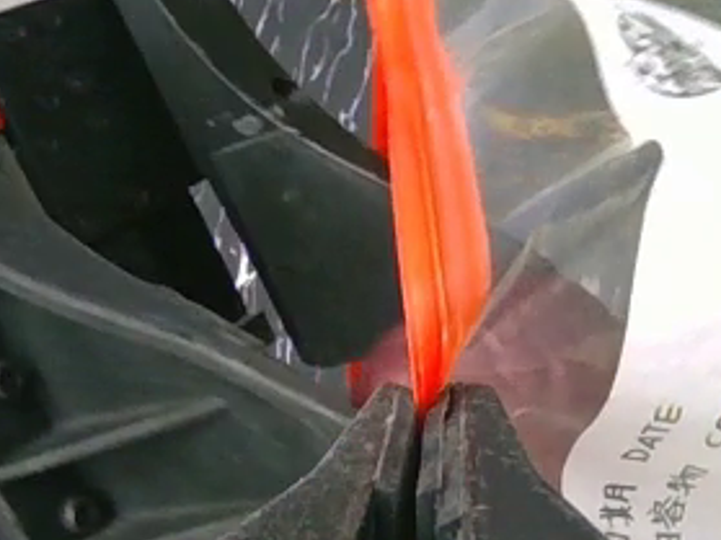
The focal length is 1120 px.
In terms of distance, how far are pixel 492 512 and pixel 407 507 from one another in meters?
0.027

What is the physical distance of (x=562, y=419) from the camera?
0.151m

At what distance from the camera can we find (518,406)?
0.147m

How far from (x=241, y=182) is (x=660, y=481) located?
5.05 inches

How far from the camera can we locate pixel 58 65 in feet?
0.805

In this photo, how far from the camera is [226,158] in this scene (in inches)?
10.03

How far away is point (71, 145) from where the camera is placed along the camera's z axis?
244 mm

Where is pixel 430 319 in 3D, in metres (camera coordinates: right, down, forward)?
(0.009, 0.006, 0.142)

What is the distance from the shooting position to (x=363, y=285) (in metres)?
0.248

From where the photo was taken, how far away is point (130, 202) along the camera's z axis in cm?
25.3

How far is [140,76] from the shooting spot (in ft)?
0.849

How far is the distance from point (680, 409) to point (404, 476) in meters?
0.051

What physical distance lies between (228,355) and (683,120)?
0.274ft

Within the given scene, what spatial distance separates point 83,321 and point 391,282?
0.072 m

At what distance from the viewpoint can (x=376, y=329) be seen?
0.251m

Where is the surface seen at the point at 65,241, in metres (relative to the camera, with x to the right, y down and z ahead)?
(-0.051, -0.005, 0.205)

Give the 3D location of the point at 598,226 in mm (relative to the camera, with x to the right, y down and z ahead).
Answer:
(34, -6, 156)

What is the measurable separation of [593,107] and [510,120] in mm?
15
